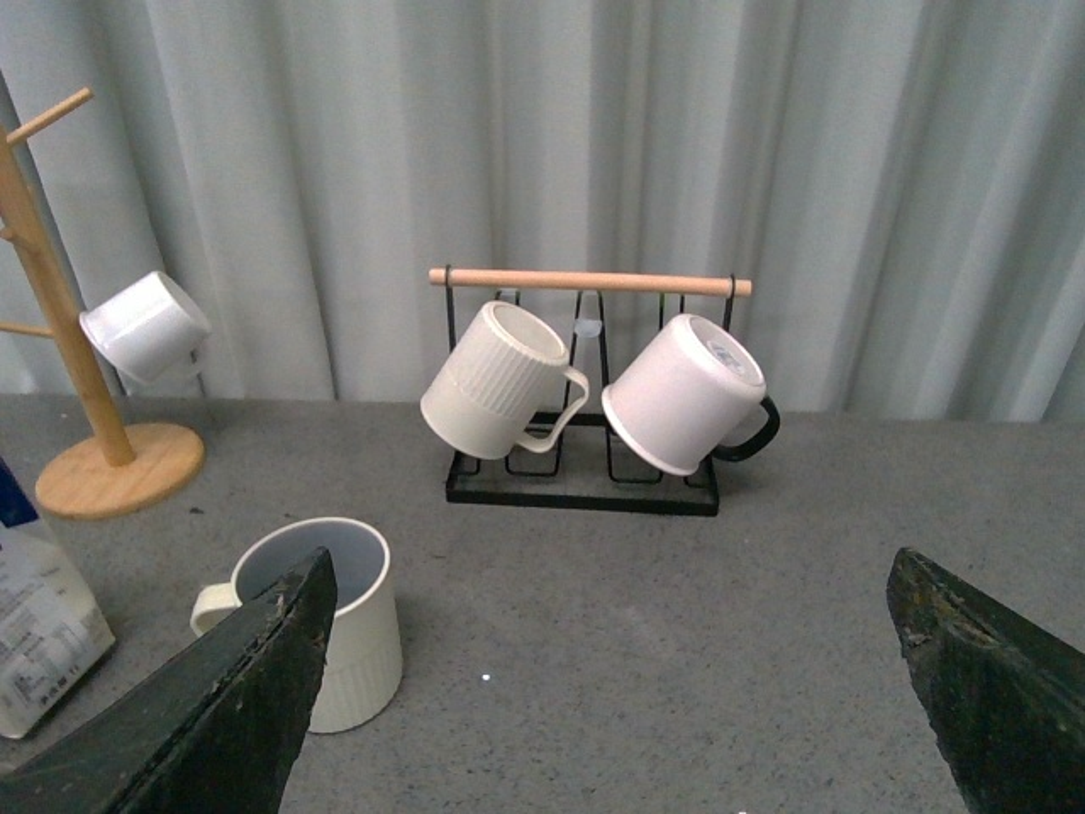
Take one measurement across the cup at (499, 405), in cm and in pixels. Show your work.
Real size ≈ 11.5 cm
Opposite edges: (468, 453), (550, 328)
Size in the image = √((550 - 468)² + (453 - 328)²) = 149 px
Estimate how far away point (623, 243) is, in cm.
65.4
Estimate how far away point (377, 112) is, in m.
0.566
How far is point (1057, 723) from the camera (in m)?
0.070
